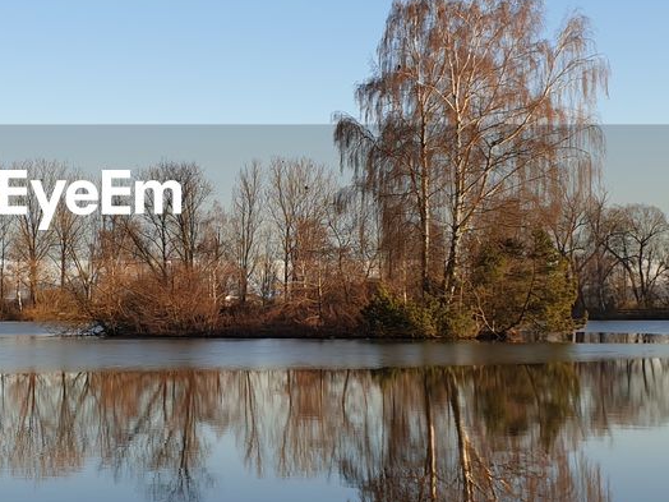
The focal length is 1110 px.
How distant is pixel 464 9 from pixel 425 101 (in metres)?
2.76

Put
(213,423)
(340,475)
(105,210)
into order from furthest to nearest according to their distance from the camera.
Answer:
1. (105,210)
2. (213,423)
3. (340,475)

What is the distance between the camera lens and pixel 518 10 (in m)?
31.6

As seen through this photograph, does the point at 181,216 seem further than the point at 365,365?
Yes

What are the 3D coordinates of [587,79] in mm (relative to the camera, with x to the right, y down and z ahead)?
(6965, -4783, 31796)

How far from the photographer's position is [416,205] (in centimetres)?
3191

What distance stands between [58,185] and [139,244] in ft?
64.0

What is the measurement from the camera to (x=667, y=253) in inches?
3128

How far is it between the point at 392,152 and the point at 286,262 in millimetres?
17269

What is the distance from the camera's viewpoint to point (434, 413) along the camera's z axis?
576 inches

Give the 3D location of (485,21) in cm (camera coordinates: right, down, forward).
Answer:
(415, -640, 3133)

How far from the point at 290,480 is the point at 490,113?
2237 cm

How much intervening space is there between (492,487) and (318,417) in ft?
17.6

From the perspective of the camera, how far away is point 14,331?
153 feet

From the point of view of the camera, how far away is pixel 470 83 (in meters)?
31.0

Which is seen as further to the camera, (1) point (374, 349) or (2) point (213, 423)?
(1) point (374, 349)

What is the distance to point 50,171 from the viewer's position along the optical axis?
2641 inches

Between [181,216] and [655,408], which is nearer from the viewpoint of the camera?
[655,408]

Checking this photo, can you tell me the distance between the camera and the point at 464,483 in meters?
9.66

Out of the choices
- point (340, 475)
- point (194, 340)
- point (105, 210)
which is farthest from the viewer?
point (105, 210)

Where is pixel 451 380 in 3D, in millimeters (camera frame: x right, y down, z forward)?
(1954, 2188, 19575)

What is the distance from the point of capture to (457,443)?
12.0 meters

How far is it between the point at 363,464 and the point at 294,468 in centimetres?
66
